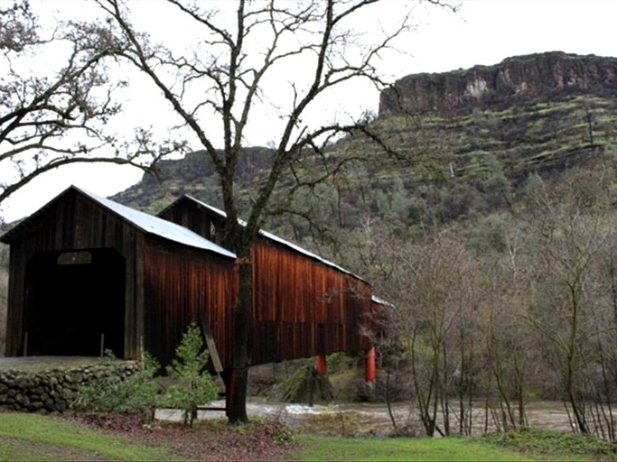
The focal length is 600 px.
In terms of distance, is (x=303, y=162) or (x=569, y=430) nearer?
(x=303, y=162)

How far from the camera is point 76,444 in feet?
29.8

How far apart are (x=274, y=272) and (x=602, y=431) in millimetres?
11711

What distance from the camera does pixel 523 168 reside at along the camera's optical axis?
69927mm

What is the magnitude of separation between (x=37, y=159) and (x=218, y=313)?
665 centimetres

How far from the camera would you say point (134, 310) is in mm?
14198

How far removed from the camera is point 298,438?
13.8 m

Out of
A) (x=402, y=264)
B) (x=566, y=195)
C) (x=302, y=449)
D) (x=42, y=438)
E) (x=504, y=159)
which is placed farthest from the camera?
(x=504, y=159)

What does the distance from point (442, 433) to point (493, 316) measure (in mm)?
4076

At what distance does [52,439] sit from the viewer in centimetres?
916

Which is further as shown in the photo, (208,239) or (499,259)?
(499,259)

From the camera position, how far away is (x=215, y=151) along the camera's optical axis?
13958 millimetres

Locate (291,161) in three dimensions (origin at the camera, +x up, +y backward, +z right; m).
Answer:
(1.62, -14.00, -0.40)

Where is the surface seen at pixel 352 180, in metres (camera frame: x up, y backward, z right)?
(1.41, -16.48, 1.22)

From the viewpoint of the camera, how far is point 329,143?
1439 cm

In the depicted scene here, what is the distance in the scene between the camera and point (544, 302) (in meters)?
19.4

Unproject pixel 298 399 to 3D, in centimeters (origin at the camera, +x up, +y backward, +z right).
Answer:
(-913, -3240, -54)

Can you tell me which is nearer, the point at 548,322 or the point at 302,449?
the point at 302,449

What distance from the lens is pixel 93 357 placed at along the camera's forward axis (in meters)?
14.8

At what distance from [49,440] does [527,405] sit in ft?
80.0

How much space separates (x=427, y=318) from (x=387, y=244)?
18.7 ft

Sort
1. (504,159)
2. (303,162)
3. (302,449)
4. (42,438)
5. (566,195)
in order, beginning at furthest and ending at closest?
(504,159) → (566,195) → (303,162) → (302,449) → (42,438)

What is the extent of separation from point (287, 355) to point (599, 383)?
1166cm
